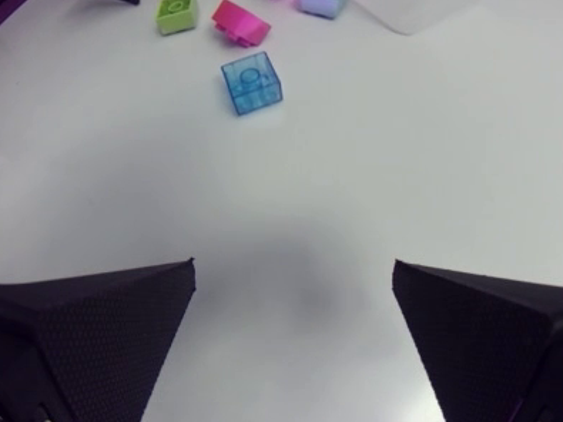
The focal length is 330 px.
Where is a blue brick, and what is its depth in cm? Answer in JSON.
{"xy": [251, 84], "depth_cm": 19.7}
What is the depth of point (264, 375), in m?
0.15
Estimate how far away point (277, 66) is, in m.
0.23
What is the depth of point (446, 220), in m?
0.18
